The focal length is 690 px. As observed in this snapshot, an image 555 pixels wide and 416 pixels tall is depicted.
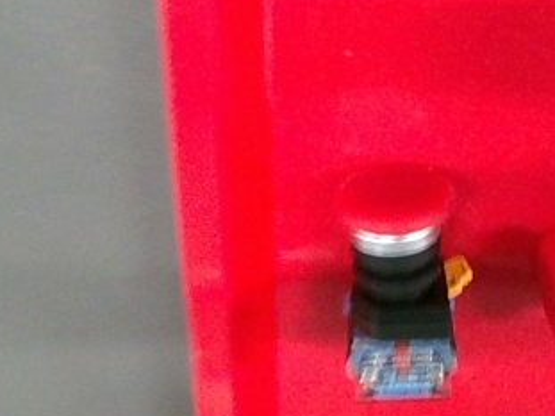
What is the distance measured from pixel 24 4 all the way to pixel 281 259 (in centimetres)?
11.7

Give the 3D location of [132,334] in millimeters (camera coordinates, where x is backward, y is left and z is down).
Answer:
(-275, 55, 49)

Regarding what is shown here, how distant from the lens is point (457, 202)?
0.764 feet

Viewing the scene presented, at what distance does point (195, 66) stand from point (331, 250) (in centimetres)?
8.3

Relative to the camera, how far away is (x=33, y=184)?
25.1 centimetres

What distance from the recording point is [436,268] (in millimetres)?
220

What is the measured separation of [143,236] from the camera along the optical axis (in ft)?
0.83

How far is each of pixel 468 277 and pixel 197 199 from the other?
96mm

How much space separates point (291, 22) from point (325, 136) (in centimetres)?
3.8

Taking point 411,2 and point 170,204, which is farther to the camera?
point 170,204

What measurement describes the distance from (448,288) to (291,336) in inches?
2.67

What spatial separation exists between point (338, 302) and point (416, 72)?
91 millimetres

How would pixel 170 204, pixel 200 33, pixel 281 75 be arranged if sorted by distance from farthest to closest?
1. pixel 170 204
2. pixel 281 75
3. pixel 200 33

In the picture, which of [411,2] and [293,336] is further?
[293,336]

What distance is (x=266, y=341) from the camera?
26.6cm

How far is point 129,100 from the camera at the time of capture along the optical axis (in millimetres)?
233

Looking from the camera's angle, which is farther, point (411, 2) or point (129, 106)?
point (129, 106)

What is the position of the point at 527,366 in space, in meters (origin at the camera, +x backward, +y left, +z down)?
(-0.258, -0.097, 0.062)

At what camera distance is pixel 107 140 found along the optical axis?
240 millimetres

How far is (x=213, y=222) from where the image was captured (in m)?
0.23

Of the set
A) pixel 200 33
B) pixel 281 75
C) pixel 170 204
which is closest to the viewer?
pixel 200 33

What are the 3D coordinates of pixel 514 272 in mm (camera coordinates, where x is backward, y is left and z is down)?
(-242, -86, 23)

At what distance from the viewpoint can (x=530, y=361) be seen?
0.26 metres
